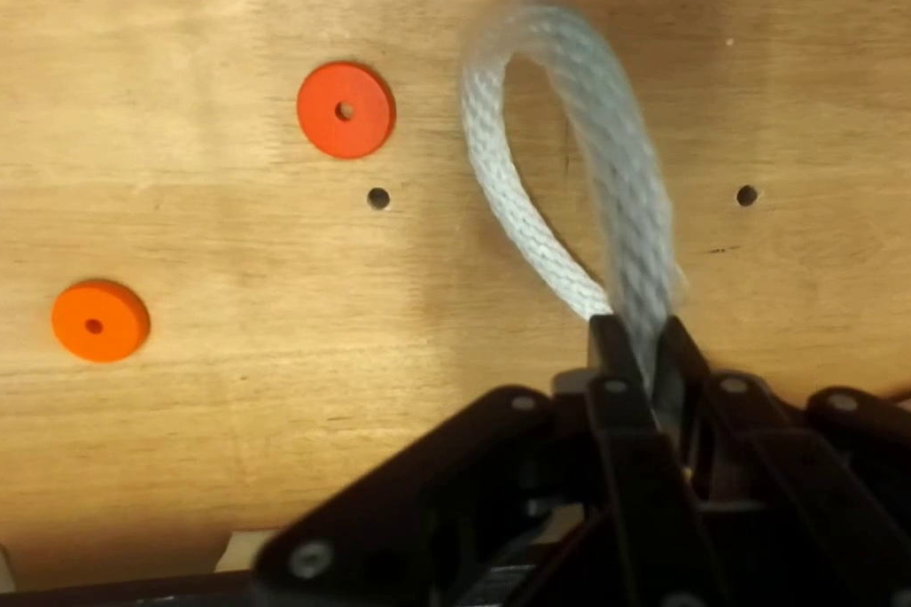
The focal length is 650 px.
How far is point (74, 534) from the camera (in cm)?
33.4
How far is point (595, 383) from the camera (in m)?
0.130
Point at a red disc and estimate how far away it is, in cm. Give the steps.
Position in the image: (347, 113)
Edge pixels: (298, 110), (394, 110)
Apparent span = 394 − 298 = 96 px
True span ≈ 3.8 cm
Depth = focal length × true span / apparent span = 650 × 3.8 / 96 = 25.7 cm
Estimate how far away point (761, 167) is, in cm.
27.7
